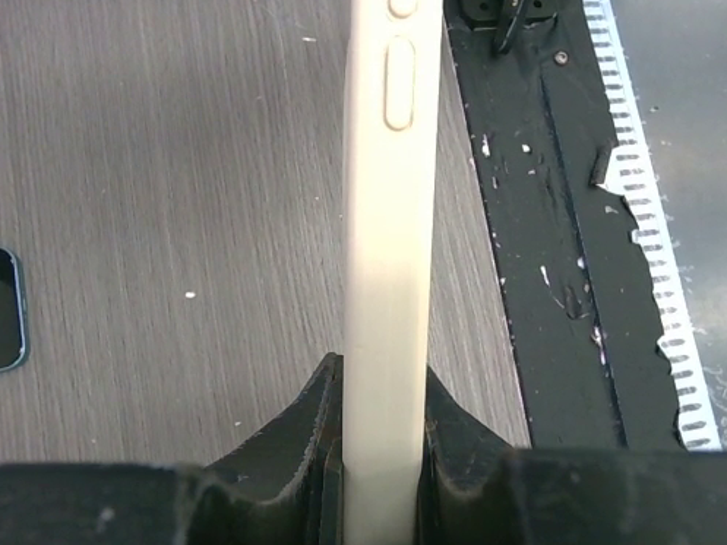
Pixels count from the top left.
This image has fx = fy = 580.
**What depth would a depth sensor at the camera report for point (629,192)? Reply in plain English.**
Depth: 38.8 centimeters.

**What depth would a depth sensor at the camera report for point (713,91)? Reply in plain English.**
Depth: 41.5 centimeters.

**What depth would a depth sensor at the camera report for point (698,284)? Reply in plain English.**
Depth: 37.9 centimeters.

